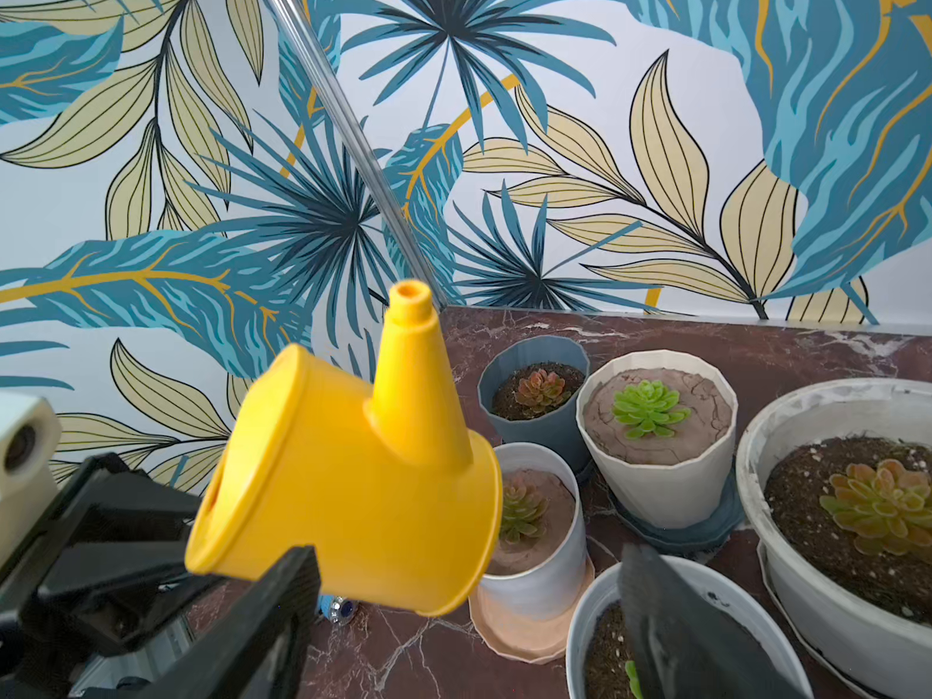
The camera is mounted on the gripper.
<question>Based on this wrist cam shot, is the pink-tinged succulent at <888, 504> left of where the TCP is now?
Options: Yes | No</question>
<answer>No</answer>
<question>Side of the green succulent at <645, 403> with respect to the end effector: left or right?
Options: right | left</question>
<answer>right</answer>
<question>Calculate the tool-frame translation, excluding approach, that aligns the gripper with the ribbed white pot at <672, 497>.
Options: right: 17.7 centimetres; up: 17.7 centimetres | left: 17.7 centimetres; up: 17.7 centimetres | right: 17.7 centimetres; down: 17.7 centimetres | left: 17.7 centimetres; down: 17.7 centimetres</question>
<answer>right: 17.7 centimetres; down: 17.7 centimetres</answer>
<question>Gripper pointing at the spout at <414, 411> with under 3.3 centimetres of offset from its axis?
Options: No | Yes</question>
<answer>Yes</answer>
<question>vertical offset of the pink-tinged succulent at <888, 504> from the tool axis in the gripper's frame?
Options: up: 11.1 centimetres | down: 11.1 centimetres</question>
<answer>down: 11.1 centimetres</answer>
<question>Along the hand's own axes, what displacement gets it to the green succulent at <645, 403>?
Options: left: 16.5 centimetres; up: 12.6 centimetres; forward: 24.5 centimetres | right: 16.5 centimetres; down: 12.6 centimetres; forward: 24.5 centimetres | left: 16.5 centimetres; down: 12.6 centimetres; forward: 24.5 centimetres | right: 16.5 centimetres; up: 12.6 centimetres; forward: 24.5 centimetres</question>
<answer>right: 16.5 centimetres; down: 12.6 centimetres; forward: 24.5 centimetres</answer>
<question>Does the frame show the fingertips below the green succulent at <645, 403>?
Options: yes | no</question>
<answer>yes</answer>
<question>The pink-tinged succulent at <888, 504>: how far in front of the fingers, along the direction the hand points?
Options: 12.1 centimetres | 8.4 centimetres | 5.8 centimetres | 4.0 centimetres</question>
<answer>12.1 centimetres</answer>
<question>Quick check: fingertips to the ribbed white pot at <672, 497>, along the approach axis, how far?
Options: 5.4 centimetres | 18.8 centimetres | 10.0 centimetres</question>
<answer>18.8 centimetres</answer>
